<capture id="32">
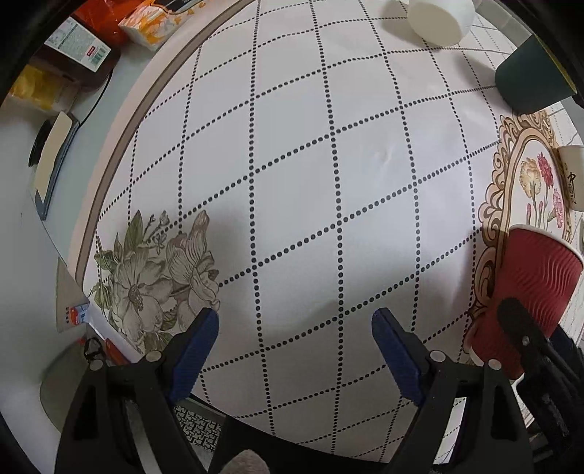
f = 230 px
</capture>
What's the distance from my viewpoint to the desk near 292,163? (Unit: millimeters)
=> 213 millimetres.
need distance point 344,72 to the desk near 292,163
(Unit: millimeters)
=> 137 millimetres.
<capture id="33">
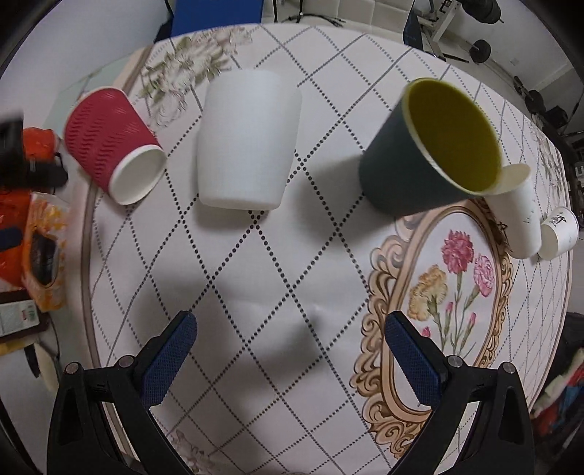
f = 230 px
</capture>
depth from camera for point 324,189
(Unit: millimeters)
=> 185 millimetres.
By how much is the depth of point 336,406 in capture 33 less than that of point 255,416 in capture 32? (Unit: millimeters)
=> 45 millimetres.
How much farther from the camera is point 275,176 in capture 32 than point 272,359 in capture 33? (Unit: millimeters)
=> 32 millimetres.
